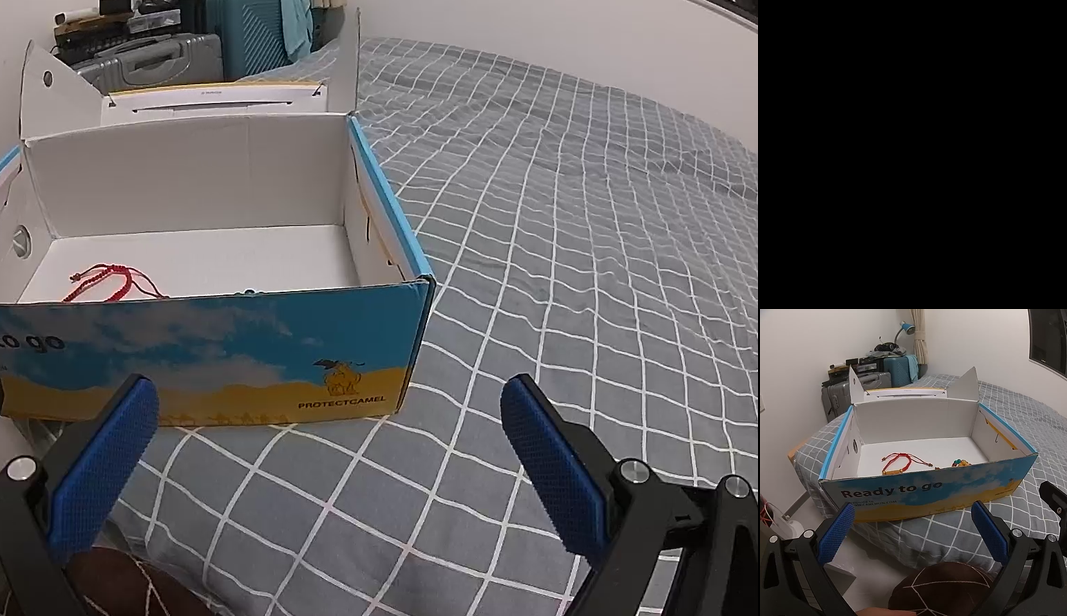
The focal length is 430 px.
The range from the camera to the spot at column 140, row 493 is 22.6 centimetres.
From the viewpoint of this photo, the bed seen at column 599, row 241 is 47.5 centimetres away.
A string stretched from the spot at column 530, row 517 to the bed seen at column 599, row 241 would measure 37.1 centimetres.
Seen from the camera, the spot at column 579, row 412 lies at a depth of 28.7 centimetres.
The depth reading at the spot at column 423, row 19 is 109.9 centimetres.
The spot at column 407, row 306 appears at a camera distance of 20.8 centimetres.
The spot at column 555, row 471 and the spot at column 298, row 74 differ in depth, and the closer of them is the spot at column 555, row 471.
